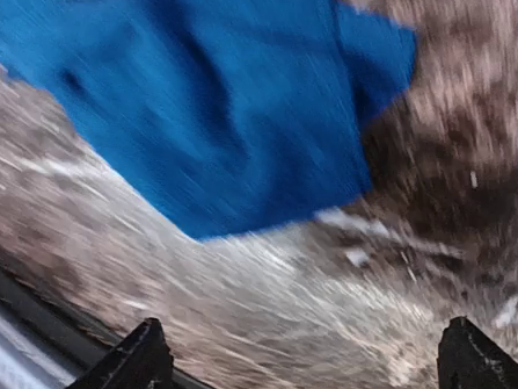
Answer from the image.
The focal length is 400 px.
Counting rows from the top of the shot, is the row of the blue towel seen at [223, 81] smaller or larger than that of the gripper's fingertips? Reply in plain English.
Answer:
The row number is smaller for the blue towel seen at [223, 81].
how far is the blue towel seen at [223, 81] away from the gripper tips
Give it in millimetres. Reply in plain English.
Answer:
Distance from the claw tips to the blue towel seen at [223, 81] is estimated at 118 millimetres.
